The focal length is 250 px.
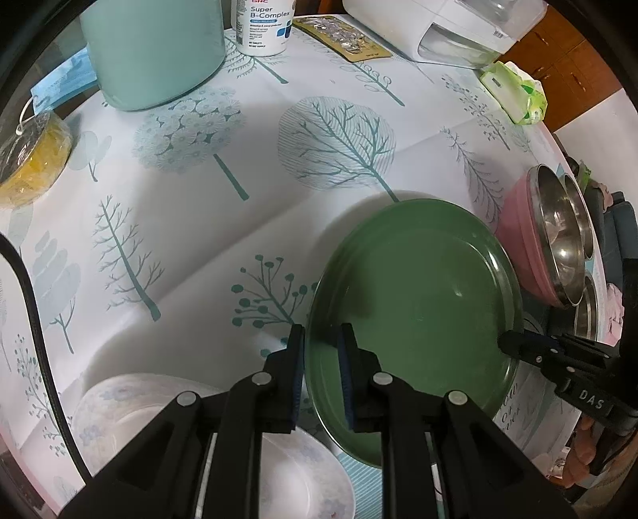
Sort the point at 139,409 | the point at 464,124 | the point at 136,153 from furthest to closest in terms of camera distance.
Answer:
the point at 464,124
the point at 136,153
the point at 139,409

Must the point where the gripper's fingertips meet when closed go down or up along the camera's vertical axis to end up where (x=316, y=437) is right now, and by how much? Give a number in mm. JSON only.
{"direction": "down", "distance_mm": 64}

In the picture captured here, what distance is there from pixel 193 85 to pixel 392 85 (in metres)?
0.180

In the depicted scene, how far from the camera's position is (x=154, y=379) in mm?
89

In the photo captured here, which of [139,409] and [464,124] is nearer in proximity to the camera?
[139,409]

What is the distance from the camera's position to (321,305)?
4.85 inches

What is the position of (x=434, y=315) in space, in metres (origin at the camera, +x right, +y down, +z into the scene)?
(0.076, 0.029, 0.145)

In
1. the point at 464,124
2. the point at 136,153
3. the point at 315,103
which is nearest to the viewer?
the point at 136,153

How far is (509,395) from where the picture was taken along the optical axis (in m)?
0.159

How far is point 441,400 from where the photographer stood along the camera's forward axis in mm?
69

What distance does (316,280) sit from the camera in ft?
0.448

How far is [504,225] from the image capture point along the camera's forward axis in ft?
0.510

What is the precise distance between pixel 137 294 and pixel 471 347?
0.225 meters

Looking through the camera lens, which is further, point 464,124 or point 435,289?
point 464,124

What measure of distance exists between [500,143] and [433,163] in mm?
153

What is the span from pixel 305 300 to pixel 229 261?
0.047m

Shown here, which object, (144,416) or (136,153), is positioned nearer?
(144,416)

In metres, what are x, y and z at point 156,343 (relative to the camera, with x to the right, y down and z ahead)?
(-0.090, 0.041, 0.112)

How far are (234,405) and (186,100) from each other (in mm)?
204

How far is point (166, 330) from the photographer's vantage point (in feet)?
0.375

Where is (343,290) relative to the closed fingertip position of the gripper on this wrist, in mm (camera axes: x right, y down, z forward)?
(14, -24, 0)

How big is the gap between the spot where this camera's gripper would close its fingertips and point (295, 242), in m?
0.053

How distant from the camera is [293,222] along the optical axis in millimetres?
139

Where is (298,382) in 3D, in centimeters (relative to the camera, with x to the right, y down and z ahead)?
(-0.7, 4.1, 8.4)

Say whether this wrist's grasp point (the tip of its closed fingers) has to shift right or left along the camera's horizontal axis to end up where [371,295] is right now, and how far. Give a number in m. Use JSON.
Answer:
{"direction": "right", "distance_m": 0.031}

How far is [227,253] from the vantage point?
128 millimetres

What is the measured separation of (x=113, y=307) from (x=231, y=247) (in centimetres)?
8.5
